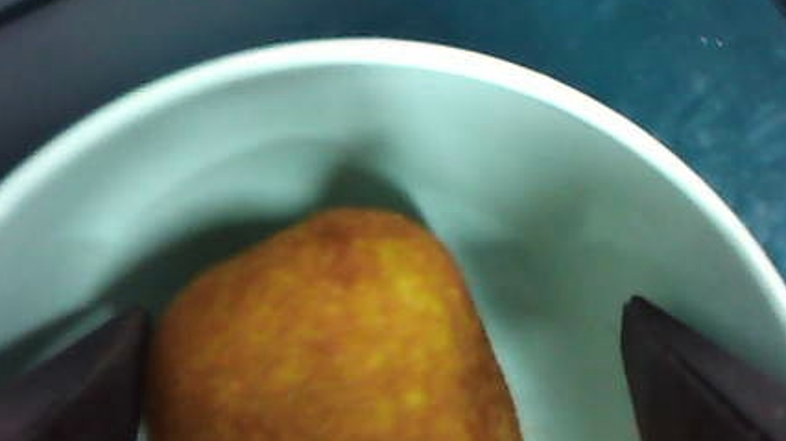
Operator: Exercise: find the lateral displacement from the fingertips to the orange-brown fruit. Report lengths in centimetres.
Robot: Probably 0.7 cm to the left.
